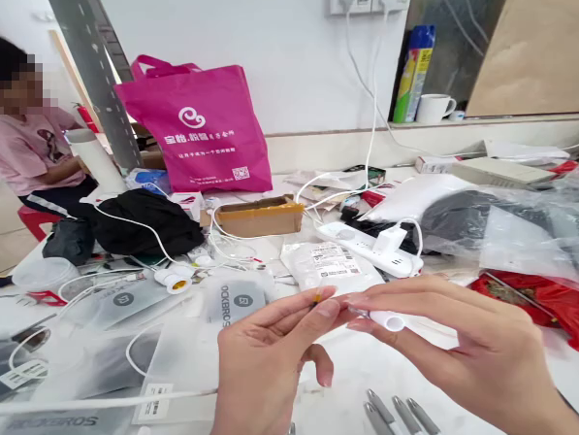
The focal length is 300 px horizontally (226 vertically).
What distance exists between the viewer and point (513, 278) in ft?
1.645

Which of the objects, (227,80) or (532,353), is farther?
(227,80)

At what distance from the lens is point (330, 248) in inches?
22.79

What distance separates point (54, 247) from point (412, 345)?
27.89 inches

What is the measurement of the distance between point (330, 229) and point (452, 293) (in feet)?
1.529

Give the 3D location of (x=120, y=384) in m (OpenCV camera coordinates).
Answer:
(-0.225, 0.289, 0.360)

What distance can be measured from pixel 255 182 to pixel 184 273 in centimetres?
43.2

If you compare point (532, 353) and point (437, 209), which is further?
point (437, 209)

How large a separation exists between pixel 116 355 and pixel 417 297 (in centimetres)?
44.6

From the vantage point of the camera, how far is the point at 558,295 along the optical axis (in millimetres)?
429

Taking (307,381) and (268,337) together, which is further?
(307,381)

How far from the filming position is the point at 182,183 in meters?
0.881

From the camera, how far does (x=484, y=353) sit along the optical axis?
5.90 inches

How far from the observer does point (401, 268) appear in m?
0.543

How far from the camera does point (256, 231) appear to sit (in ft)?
2.260

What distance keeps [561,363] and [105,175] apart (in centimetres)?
117.5

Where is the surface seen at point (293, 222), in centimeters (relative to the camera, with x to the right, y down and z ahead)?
(0.9, 1.9, 69.9)

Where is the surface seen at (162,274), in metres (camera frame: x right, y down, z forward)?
(-0.225, 0.135, 0.531)

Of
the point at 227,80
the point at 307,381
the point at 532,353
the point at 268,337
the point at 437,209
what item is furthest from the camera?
the point at 227,80

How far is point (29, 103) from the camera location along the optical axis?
1.327 metres

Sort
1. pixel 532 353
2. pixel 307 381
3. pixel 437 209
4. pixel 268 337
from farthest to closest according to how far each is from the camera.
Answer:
pixel 437 209, pixel 307 381, pixel 268 337, pixel 532 353

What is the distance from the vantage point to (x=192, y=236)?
67.1 centimetres

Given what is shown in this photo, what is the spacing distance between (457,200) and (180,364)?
23.75 inches
